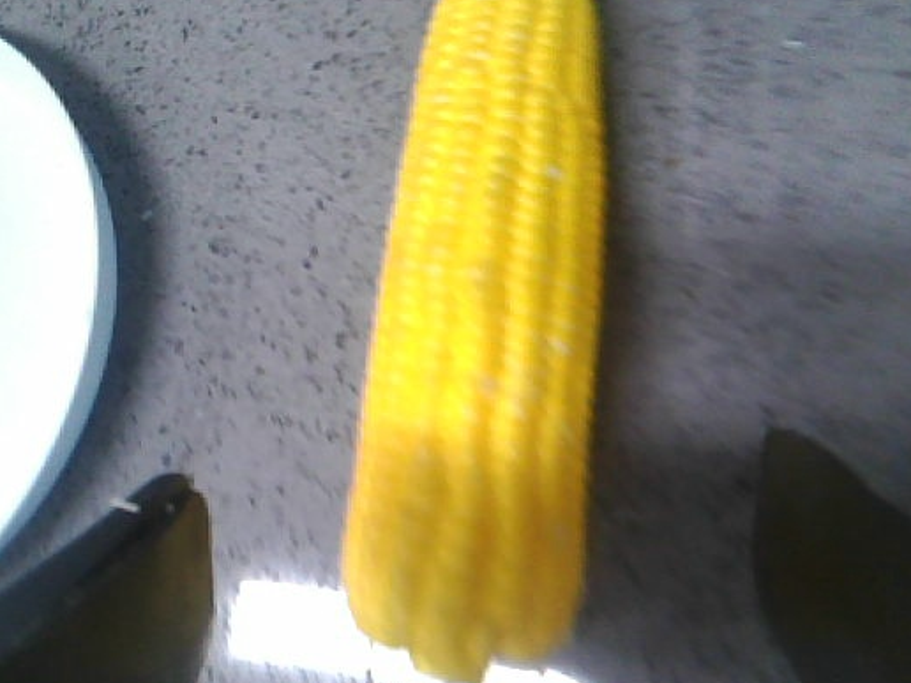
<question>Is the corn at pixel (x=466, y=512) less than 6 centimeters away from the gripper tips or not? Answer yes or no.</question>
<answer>yes</answer>
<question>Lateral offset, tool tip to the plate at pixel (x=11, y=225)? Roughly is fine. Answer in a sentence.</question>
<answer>The arm's lateral step to align the jaws with the plate at pixel (x=11, y=225) is 14 centimeters left.</answer>
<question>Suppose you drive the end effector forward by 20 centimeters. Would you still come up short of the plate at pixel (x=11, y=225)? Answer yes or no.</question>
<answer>no</answer>
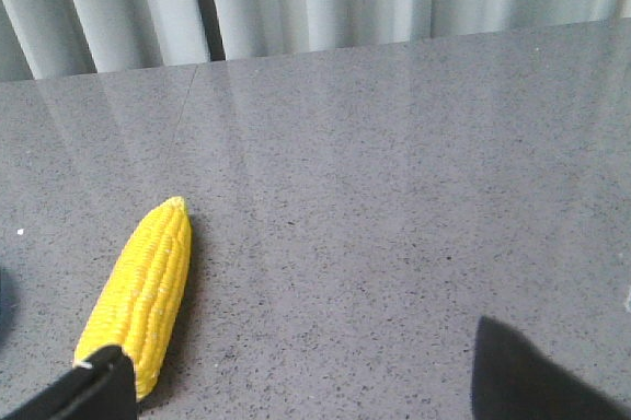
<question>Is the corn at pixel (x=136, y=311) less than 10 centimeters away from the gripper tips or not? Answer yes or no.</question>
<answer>no</answer>
